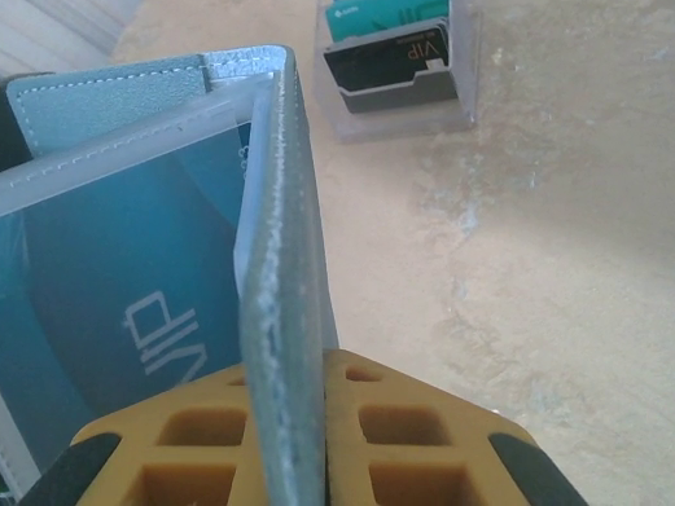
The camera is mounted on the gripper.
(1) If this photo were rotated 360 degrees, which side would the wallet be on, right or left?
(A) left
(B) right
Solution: A
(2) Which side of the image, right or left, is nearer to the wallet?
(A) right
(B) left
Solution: B
